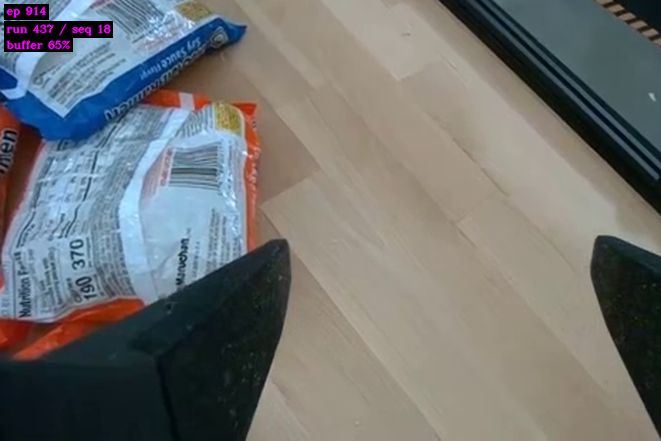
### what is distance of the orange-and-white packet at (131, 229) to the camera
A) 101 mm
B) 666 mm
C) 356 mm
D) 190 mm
D

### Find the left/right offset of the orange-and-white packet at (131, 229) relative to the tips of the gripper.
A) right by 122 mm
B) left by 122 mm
B

